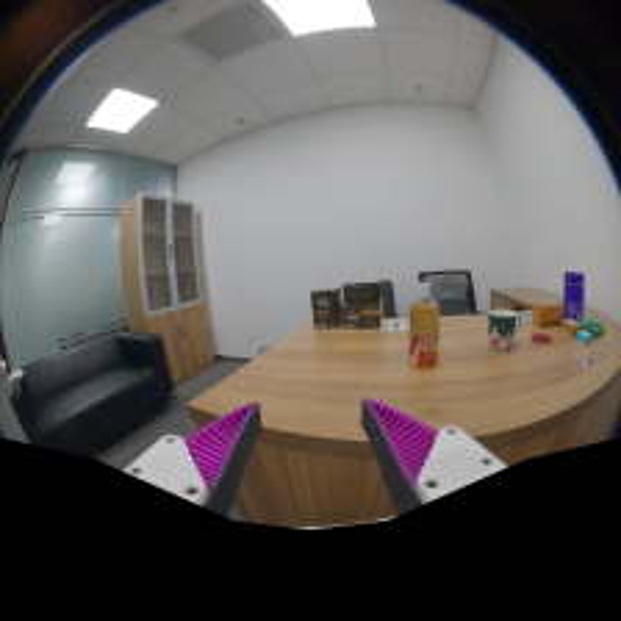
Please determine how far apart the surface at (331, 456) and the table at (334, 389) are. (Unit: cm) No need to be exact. 15 cm
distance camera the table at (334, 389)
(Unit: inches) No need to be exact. 18 in
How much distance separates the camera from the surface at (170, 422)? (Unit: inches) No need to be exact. 54 in
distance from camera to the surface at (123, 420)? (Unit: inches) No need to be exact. 42 in
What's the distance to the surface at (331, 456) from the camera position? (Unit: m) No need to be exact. 0.32 m
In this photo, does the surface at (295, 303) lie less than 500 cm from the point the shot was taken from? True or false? true
